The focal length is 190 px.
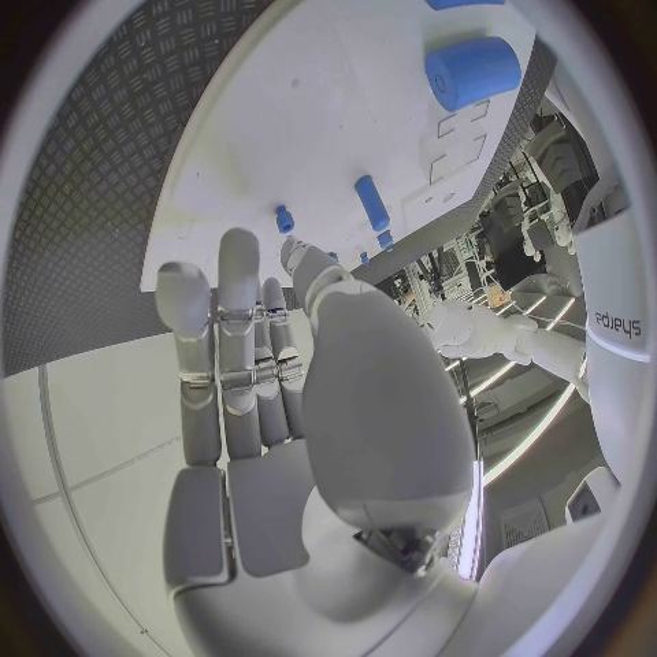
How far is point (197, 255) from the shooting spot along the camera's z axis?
0.139 meters

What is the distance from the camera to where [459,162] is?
0.436 feet

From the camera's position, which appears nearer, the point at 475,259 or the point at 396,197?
the point at 396,197

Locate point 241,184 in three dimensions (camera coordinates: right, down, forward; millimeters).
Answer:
(-54, -77, 102)

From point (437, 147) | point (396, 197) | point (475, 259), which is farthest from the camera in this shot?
point (475, 259)

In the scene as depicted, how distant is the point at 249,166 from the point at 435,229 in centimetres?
45.3

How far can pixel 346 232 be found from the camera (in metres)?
0.235

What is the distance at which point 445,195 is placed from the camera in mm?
222

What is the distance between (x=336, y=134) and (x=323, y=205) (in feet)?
0.225

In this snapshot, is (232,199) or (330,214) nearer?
(232,199)

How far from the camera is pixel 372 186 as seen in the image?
0.137 metres

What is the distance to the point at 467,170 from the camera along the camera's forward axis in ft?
0.571

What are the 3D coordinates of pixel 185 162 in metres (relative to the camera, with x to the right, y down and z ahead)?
(-0.074, -0.072, 0.067)

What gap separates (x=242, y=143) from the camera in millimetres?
77

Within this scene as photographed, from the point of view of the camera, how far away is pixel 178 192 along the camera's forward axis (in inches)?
3.13

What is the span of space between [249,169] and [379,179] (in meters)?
0.129

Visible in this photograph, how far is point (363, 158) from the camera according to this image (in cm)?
12.7

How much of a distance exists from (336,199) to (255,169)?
0.089m

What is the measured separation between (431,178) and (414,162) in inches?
0.95

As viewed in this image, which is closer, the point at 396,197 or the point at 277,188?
the point at 277,188

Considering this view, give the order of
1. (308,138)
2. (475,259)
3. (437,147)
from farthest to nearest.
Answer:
(475,259) > (437,147) > (308,138)

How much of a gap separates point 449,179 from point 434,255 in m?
0.687

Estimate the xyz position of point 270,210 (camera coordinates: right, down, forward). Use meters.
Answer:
(-0.044, -0.079, 0.139)
